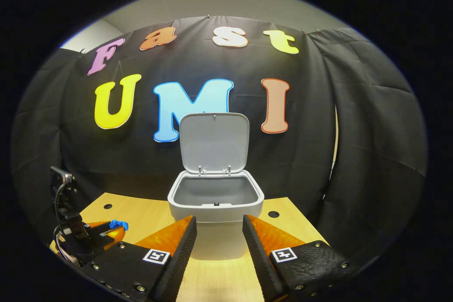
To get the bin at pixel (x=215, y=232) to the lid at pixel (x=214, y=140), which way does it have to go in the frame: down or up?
Up.
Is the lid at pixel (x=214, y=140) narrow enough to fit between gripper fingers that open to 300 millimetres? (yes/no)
Yes.
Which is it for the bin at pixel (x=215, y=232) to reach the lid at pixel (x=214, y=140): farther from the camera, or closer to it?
Farther.
